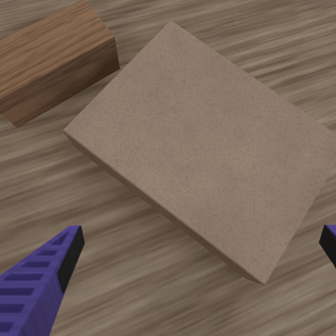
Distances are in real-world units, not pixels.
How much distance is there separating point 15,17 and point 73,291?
0.731 ft

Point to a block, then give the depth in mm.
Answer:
[44, 63], 182 mm

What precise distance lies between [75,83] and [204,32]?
121 millimetres

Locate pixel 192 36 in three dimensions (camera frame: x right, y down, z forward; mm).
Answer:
(18, -95, 198)

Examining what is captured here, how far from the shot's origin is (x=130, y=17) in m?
0.24

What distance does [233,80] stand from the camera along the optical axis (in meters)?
0.19

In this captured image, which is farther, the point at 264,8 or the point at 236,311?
the point at 264,8

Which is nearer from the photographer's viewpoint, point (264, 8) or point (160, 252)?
point (160, 252)

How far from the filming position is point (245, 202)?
0.551 feet

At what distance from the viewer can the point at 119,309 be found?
0.18 m

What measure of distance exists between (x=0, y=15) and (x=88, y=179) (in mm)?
161

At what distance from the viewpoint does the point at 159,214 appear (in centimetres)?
19.7

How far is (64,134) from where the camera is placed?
8.21 inches

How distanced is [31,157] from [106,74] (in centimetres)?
8.6

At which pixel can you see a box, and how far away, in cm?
(209,149), 17.6 cm

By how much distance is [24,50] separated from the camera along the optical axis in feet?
0.60

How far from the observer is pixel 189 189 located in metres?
0.17

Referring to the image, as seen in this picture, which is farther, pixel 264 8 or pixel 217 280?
pixel 264 8

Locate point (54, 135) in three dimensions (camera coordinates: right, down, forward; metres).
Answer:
(-0.085, -0.024, 0.208)
